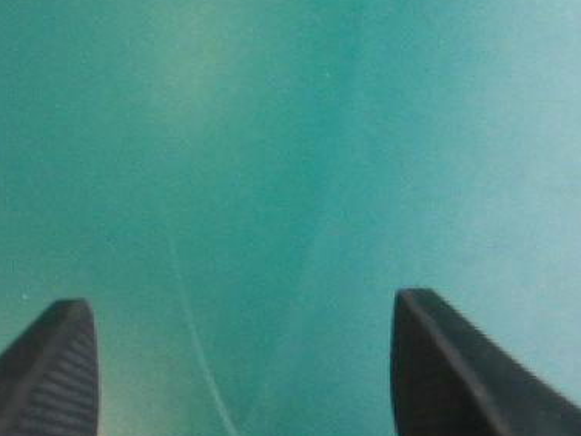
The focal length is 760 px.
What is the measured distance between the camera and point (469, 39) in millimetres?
273

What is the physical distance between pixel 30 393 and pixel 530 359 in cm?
17.9

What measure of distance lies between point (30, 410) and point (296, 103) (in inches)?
7.67

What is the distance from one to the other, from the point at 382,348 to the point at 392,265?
0.086ft

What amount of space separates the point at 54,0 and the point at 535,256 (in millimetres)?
202

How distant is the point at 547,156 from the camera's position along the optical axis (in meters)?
0.256

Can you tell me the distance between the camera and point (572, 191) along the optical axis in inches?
9.89

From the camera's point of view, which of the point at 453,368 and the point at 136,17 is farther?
the point at 136,17

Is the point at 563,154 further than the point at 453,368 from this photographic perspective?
Yes

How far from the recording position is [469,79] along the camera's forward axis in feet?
0.878

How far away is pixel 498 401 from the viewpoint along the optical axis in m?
0.087

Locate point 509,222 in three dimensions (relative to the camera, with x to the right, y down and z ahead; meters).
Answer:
(0.069, 0.001, 0.250)

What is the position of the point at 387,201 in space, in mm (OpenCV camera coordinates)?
(32, -6, 255)

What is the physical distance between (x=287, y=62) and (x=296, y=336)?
9.9cm

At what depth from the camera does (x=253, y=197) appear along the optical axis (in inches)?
10.21

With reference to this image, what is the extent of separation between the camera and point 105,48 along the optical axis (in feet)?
0.935

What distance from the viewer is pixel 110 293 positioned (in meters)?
0.253

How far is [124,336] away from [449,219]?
112mm

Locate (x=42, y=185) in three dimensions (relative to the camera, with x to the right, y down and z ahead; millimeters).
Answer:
(-89, -11, 268)

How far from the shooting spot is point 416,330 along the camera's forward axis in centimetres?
10.5

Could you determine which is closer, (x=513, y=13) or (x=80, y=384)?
(x=80, y=384)
